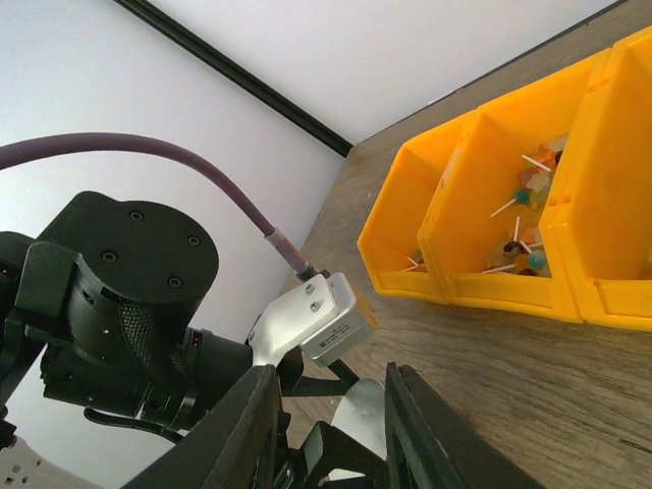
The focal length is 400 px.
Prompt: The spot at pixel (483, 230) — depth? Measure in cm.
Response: 35.6 cm

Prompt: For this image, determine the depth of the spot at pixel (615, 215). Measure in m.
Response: 0.241 m

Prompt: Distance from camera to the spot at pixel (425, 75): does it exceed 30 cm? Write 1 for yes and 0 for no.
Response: 1

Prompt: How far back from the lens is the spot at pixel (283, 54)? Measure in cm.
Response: 77.1 cm

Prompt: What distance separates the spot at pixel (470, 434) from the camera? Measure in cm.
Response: 6.1 cm

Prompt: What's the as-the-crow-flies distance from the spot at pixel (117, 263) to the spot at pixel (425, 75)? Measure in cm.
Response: 62.7 cm

